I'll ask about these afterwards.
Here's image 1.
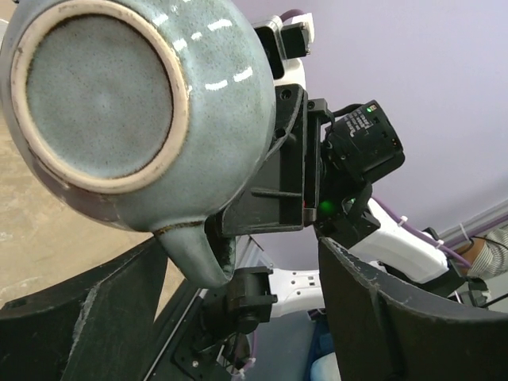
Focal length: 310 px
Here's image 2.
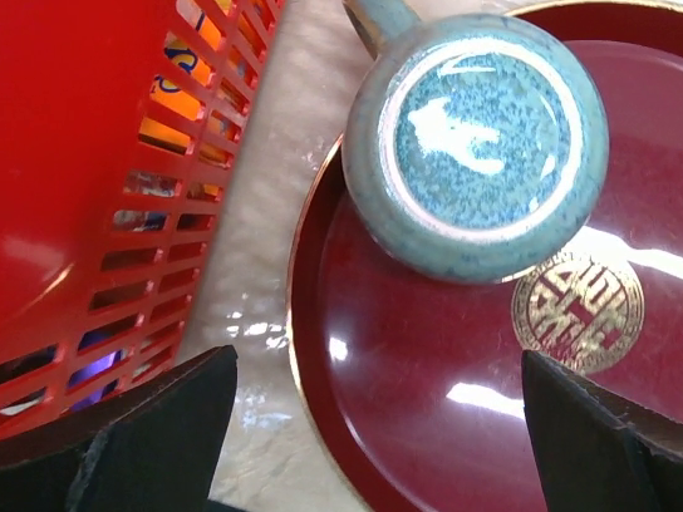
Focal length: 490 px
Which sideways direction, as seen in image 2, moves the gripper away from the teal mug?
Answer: Left.
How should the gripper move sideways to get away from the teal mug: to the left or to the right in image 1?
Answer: Right.
